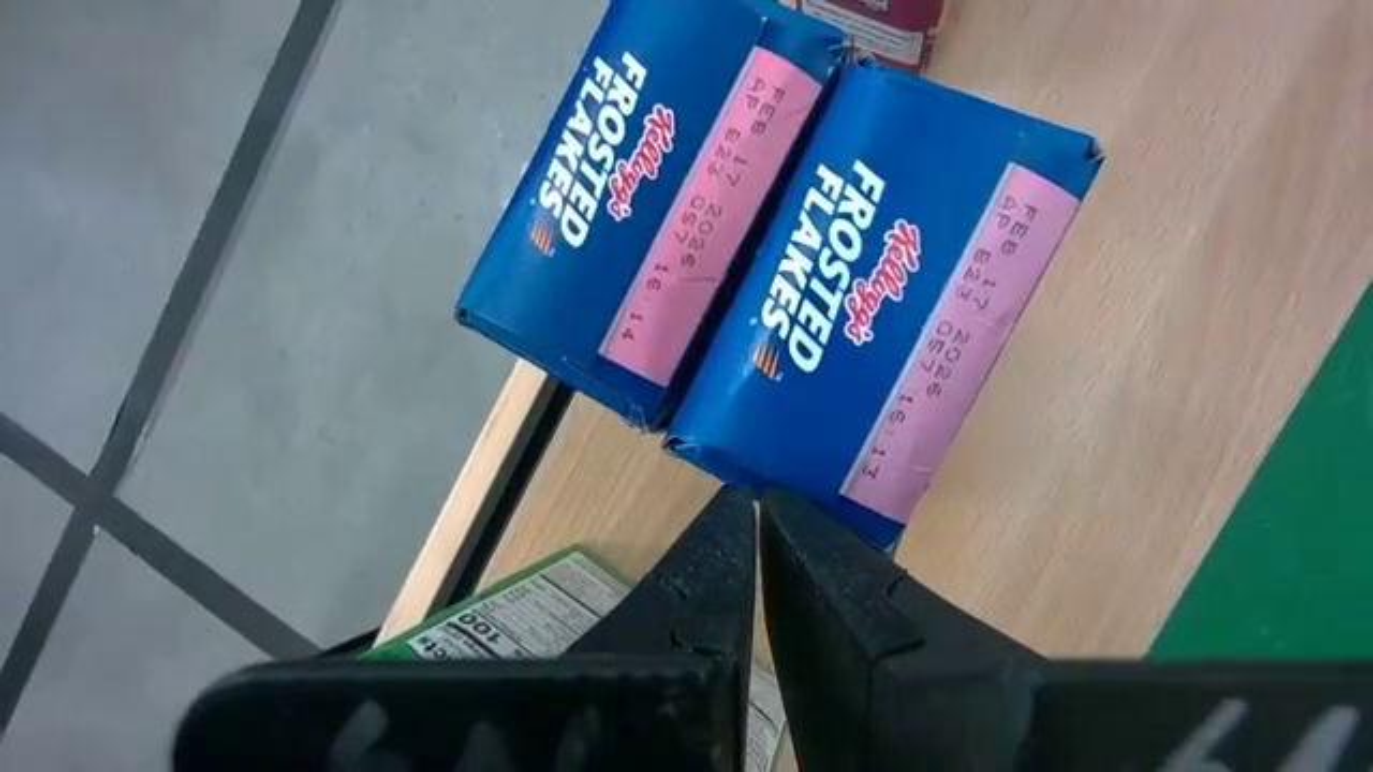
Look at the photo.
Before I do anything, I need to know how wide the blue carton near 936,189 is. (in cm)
3.8
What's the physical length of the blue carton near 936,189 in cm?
6.2
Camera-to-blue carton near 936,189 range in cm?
9.9
